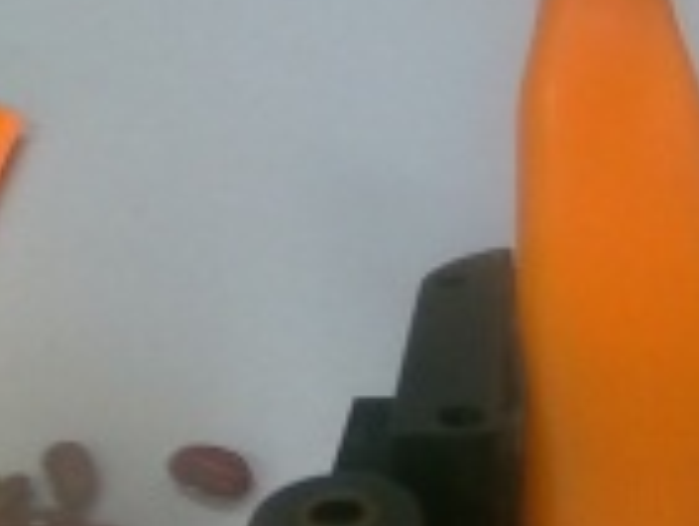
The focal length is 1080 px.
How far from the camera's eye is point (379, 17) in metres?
0.291

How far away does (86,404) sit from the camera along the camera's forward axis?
21.6cm

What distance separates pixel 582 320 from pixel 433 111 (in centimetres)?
16.9

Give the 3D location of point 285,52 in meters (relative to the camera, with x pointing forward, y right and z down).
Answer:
(0.288, -0.015, -0.055)

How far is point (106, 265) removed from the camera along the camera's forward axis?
0.243 m

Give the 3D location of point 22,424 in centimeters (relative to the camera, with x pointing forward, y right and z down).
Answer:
(21.6, -6.1, 3.1)

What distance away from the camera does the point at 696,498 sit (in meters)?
0.079

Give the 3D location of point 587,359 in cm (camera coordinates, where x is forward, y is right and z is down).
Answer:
(9.0, 2.0, 0.8)

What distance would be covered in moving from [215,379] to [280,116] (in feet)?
0.266

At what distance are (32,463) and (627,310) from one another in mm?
145

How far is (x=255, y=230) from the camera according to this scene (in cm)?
24.1

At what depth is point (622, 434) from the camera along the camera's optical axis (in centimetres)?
8.4

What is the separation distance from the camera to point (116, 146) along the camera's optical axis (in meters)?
0.274

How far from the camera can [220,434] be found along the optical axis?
203 mm

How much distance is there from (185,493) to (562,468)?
123mm

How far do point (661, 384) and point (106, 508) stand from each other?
5.27 inches

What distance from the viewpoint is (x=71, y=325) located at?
0.762 ft
